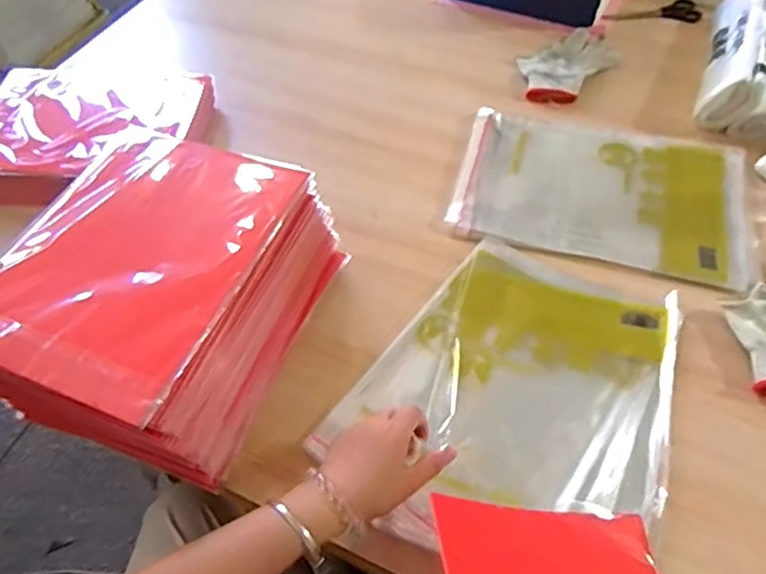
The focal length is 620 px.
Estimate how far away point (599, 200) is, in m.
0.77
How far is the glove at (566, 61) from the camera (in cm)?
93.2
